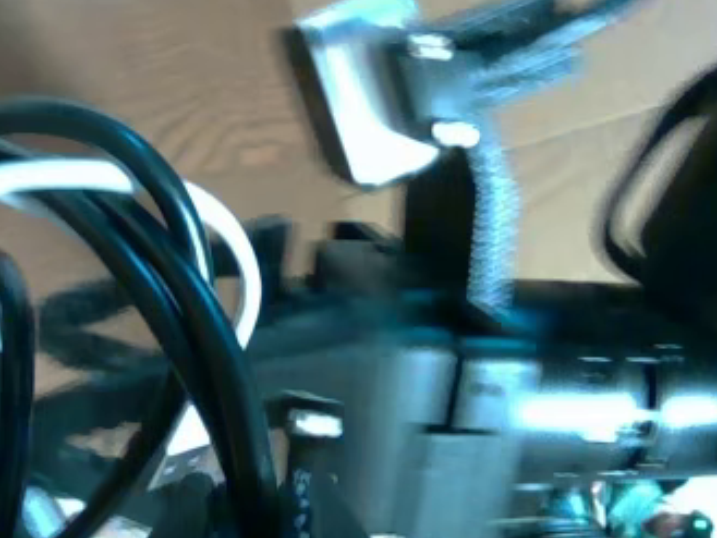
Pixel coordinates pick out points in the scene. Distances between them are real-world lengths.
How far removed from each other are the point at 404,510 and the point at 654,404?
0.08 metres

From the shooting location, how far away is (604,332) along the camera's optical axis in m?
0.19

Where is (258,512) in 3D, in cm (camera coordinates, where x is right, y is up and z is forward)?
(-1.2, -3.0, 8.5)

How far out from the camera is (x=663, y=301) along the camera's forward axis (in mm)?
191

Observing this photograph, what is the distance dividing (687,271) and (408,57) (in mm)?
87

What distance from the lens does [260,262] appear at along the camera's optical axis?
0.20 meters

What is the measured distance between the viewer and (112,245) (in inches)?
3.74

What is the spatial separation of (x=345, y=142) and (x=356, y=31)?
0.02 metres

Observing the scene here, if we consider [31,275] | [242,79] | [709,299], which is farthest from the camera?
[242,79]

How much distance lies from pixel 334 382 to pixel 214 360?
1.88 inches

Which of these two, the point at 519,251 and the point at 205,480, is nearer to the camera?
the point at 205,480

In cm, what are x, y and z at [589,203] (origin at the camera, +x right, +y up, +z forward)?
(27.0, 7.8, 88.8)

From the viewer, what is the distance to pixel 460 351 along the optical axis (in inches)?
5.69

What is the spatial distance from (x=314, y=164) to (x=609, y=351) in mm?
745

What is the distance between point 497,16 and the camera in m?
0.16

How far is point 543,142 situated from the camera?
0.89 m

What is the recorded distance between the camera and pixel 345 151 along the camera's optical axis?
0.506ft

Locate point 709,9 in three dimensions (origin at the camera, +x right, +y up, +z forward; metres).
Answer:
(0.370, 0.277, 0.806)

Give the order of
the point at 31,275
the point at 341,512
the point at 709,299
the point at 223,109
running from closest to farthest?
1. the point at 341,512
2. the point at 709,299
3. the point at 31,275
4. the point at 223,109

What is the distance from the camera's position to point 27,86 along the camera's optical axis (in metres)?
0.44

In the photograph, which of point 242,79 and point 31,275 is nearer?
point 31,275

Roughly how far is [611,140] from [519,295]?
0.74 metres

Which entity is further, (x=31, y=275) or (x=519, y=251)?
(x=519, y=251)
